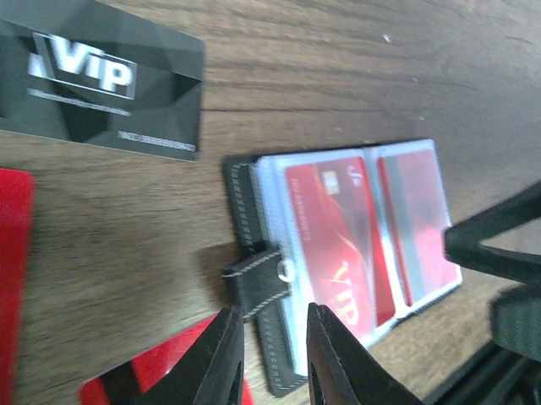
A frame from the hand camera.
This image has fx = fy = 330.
To reach the red VIP card at 330,191, the red credit card at 15,183 would have to move horizontally in the image, toward the right.
The sideways direction that takes the gripper toward the black VIP card at 96,75 is left.
Toward the red VIP card at 330,191, the black VIP card at 96,75 must move in the image in this vertical direction: down.
Pushing the red VIP card at 330,191 to the red credit card at 15,183 moves it, in depth from the camera, closer
